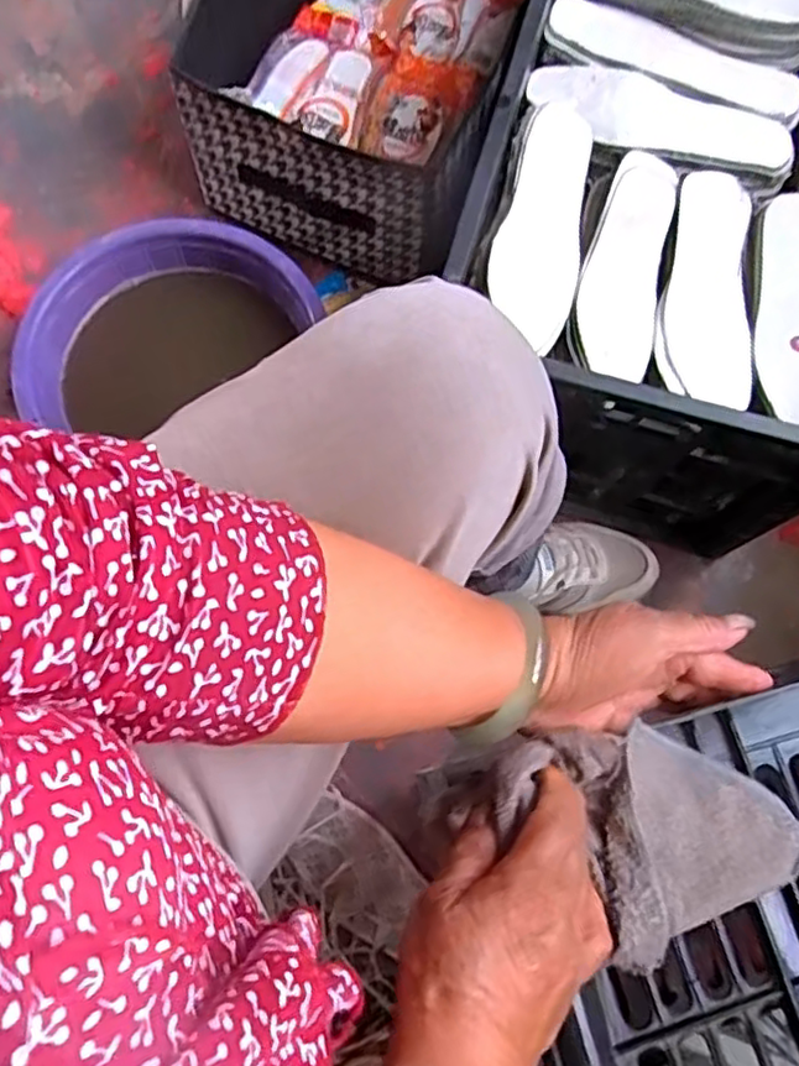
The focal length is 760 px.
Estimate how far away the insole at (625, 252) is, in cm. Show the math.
Endpoints: (641, 151), (604, 375)
True span ≈ 17.9 cm
Span in pixels = √((641 - 604)² + (375 - 151)²) = 227 px
Distance from the camera = focal length · true span / span in pixels = 760 · 17.9 / 227 = 59.9 cm
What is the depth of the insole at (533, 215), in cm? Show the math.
Endpoints: (569, 106), (524, 337)
True span ≈ 18.3 cm
Span in pixels = √((569 - 524)² + (337 - 106)²) = 235 px
Distance from the camera = focal length · true span / span in pixels = 760 · 18.3 / 235 = 59.2 cm
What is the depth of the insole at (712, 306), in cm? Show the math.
Endpoints: (705, 171), (705, 402)
True span ≈ 18.3 cm
Span in pixels = 402 - 171 = 231 px
Distance from the camera = focal length · true span / span in pixels = 760 · 18.3 / 231 = 60.2 cm
